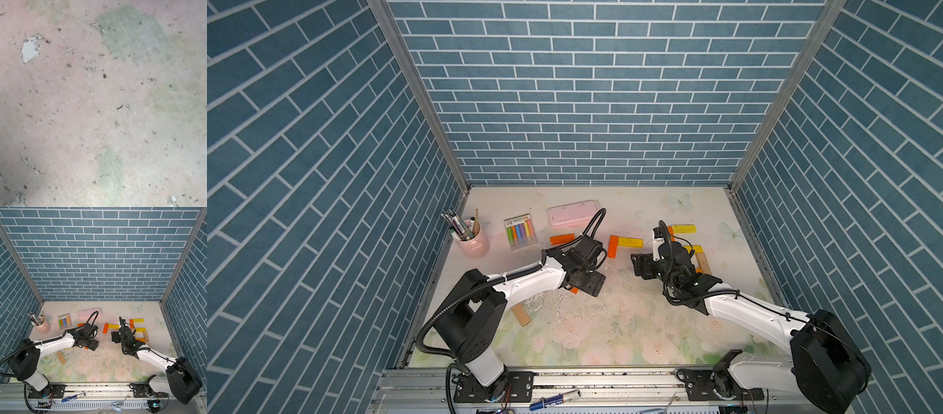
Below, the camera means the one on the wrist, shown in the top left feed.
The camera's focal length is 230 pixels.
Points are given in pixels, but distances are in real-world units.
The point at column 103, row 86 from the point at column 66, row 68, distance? Approximately 0.025 m.
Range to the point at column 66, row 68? Approximately 0.142 m.
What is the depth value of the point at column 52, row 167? Approximately 0.137 m.
